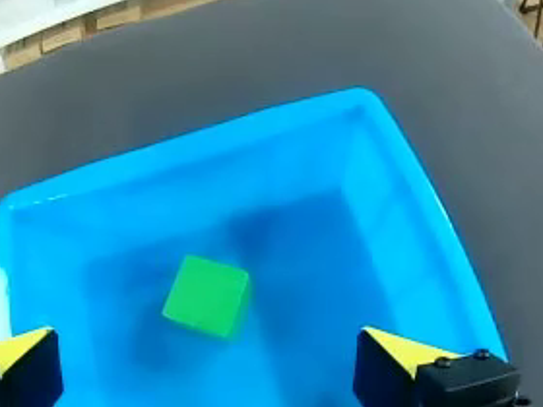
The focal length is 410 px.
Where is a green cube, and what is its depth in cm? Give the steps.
Location: (206, 301)
Opposite edges: (173, 284), (243, 308)
Apparent span = sqrt((243 - 173)^2 + (308 - 284)^2) = 74 px
Real span: about 3.1 cm
Depth = focal length * real span / apparent span = 410 * 3.1 / 74 = 17.2 cm
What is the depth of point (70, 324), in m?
0.184
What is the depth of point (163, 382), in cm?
18.0
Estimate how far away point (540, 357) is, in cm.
15.7
